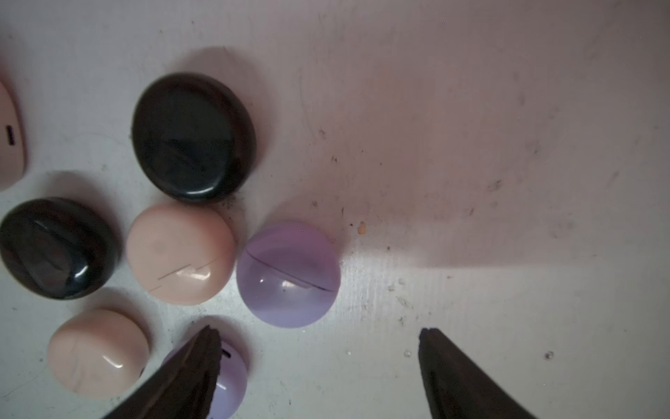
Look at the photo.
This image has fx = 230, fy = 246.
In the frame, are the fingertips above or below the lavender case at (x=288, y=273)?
Below.
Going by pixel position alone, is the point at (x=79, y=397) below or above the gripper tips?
Below.
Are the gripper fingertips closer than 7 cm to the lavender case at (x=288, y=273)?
Yep.
